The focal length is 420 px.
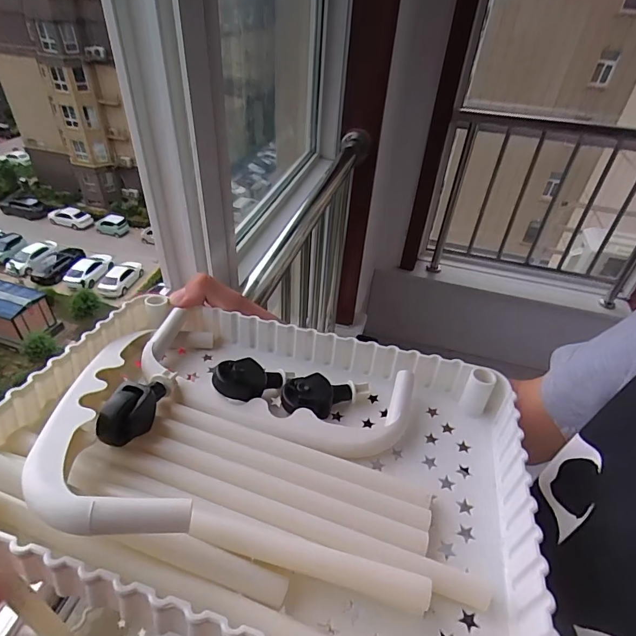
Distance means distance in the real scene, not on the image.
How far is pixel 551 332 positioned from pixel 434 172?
0.945 meters

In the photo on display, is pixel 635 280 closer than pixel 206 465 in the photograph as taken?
No

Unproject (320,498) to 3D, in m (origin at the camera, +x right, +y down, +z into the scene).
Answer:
(0.001, 0.098, 0.227)

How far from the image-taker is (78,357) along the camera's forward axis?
0.273 meters

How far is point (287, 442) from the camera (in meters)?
0.254

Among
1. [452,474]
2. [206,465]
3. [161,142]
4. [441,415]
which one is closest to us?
[206,465]

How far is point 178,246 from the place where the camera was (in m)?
0.617

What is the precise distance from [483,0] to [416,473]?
2.223 meters

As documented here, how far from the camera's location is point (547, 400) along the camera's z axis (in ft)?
1.203

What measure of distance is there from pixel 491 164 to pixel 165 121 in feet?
6.038

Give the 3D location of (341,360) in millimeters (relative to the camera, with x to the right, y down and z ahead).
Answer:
(17, 33, 322)

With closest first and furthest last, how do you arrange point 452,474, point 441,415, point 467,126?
point 452,474 → point 441,415 → point 467,126

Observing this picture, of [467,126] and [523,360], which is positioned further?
[523,360]

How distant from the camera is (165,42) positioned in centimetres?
43.5

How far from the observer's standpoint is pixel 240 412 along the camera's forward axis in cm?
26.5

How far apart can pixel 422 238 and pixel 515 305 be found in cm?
56.0

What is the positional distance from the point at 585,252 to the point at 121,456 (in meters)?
2.752

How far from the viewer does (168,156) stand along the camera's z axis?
0.519 meters

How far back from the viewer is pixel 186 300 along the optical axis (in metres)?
0.322

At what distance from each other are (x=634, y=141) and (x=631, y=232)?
68.7 cm

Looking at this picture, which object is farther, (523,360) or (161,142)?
(523,360)

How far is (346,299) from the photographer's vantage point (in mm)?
2065

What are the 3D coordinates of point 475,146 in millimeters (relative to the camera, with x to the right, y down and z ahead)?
(678, -738, 1853)
